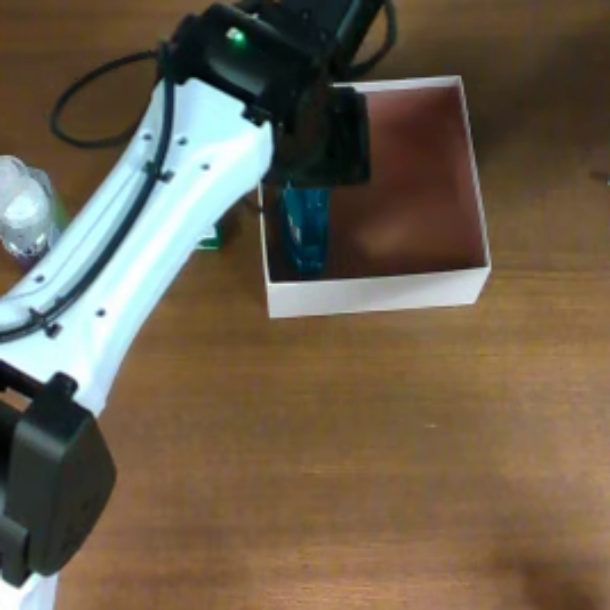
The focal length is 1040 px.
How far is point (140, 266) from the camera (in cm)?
49.3
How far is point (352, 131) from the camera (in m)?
0.728
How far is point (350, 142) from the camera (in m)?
0.728
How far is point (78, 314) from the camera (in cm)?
47.8
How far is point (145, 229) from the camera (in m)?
0.501
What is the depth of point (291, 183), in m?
0.734
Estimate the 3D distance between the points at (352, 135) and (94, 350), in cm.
31.1
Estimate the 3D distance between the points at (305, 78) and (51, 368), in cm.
20.4
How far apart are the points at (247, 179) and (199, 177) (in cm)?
4.4
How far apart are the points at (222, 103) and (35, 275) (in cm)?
12.9
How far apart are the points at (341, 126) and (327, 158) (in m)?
0.025
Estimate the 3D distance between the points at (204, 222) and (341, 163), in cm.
20.9
